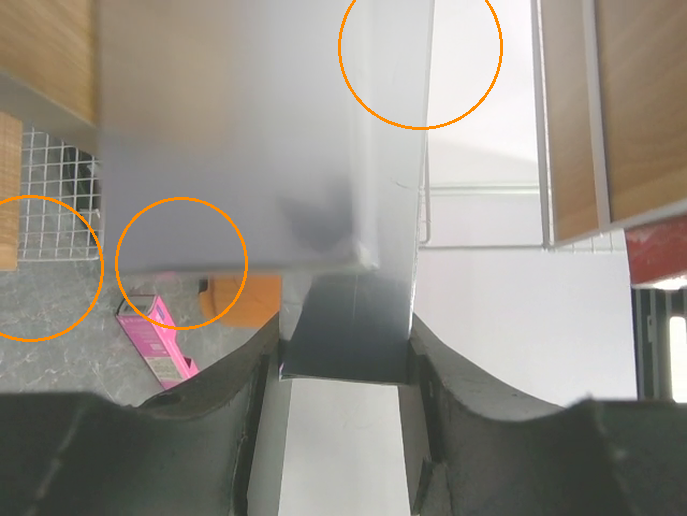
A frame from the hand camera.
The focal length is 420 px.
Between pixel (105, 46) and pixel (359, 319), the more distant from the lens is pixel (359, 319).
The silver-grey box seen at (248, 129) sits 6 centimetres from the camera.
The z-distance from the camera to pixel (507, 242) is 109 centimetres.
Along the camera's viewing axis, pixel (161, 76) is 6 centimetres out.
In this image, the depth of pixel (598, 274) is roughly 107 centimetres.
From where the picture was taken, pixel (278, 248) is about 7 centimetres away.
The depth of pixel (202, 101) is 6 centimetres.
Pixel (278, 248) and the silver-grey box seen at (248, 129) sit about 2 centimetres from each other.
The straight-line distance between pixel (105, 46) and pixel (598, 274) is 122 centimetres.
